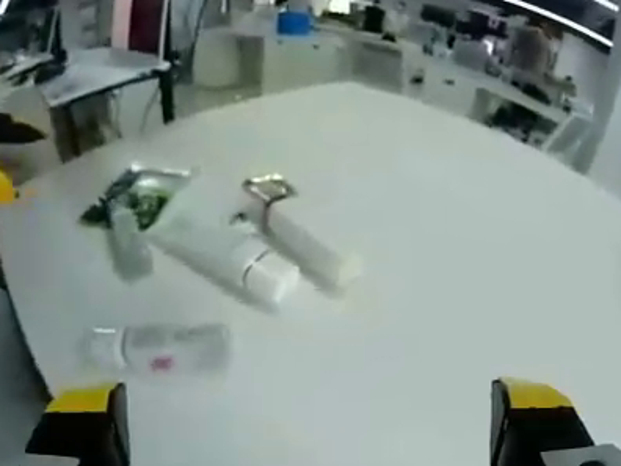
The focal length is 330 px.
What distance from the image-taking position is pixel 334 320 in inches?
11.74

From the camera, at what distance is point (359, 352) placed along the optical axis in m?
0.273

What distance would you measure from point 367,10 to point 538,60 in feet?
8.511

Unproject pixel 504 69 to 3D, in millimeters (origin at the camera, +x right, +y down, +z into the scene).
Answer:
(2244, -1905, 3043)

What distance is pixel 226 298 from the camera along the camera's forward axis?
304 mm

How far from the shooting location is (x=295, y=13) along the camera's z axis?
2.619 m

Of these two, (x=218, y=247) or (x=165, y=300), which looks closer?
(x=165, y=300)

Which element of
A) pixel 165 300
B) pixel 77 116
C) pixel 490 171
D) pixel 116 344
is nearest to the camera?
pixel 116 344

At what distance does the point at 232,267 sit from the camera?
310 mm

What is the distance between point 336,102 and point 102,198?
2.243ft

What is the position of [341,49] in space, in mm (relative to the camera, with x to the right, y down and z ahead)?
(243, -1451, 2336)

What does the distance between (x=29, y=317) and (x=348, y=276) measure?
1.126 ft

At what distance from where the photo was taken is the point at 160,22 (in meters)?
0.520

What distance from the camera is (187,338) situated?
0.234 meters

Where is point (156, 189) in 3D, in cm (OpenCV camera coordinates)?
(-22.1, -6.4, 43.8)

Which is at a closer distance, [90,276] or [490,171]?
[90,276]

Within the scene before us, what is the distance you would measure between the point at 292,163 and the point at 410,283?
295 millimetres

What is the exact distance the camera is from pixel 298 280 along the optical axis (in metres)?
0.333

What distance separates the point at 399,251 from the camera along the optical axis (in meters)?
0.387

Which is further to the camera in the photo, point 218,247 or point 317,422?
point 218,247

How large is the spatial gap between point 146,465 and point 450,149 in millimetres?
776

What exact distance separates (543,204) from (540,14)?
5.029m

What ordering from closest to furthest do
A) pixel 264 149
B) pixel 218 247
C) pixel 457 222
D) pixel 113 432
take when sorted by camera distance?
pixel 113 432 → pixel 218 247 → pixel 457 222 → pixel 264 149
